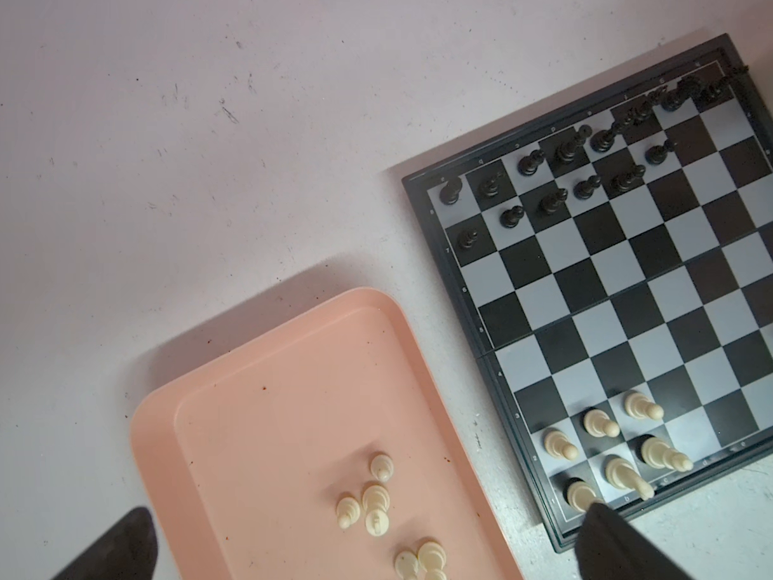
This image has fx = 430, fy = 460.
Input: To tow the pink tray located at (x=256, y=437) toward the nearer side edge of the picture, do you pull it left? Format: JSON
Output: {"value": "yes"}
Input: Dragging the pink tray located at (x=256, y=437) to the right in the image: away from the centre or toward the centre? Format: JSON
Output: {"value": "toward the centre"}
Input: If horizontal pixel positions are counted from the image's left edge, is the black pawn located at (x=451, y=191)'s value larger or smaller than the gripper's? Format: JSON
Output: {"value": "larger"}
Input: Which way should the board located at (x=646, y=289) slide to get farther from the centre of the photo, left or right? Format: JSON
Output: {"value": "right"}
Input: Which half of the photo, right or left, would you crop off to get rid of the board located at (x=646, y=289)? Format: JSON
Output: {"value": "right"}
